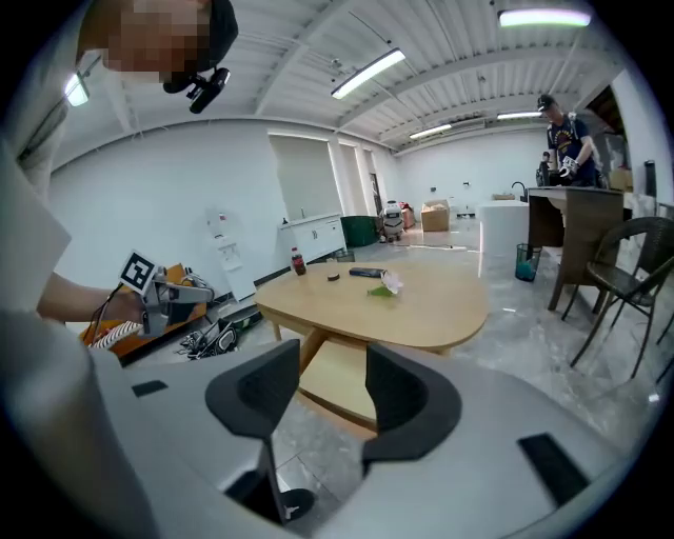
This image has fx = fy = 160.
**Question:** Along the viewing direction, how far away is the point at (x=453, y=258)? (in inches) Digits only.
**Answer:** 65.9

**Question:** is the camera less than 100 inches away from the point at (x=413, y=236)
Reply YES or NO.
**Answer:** NO

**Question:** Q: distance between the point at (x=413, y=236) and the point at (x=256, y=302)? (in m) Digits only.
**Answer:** 3.312

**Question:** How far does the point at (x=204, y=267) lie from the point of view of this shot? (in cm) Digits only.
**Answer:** 183.1

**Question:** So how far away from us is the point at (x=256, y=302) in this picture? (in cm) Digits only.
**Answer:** 69.6

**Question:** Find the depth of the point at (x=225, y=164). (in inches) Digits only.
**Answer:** 73.5

